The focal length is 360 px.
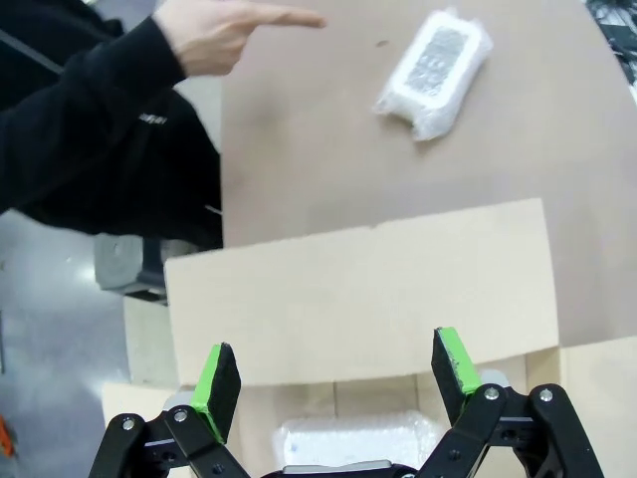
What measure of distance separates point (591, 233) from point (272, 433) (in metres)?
0.446

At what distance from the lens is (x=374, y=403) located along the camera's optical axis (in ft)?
1.199

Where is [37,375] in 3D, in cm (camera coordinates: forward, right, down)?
(172.5, -184.1, 87.3)

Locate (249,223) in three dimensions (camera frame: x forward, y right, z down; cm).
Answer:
(44.0, -8.5, -2.4)

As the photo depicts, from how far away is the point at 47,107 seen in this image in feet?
0.864

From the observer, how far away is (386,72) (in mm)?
425

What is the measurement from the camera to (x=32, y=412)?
5.606ft

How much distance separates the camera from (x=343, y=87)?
437 millimetres

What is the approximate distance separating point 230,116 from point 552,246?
1.469ft

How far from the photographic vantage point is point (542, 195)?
0.354 m

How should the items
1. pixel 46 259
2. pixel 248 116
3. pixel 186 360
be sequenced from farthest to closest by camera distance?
pixel 46 259, pixel 248 116, pixel 186 360

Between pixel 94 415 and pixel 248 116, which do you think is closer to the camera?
pixel 248 116

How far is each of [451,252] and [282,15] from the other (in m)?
0.251

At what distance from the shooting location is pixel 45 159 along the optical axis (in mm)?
286

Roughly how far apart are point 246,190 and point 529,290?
13.48 inches

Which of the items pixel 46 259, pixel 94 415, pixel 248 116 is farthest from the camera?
pixel 46 259

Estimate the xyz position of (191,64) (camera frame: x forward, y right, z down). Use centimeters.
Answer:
(28.2, -11.3, -16.0)

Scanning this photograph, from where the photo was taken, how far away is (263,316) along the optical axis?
0.979 feet

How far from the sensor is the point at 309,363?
286 millimetres

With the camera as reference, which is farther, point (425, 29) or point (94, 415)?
point (94, 415)

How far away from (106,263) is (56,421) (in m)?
1.485

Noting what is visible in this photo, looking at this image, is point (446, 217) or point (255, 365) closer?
point (446, 217)

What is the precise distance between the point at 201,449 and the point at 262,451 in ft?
1.210
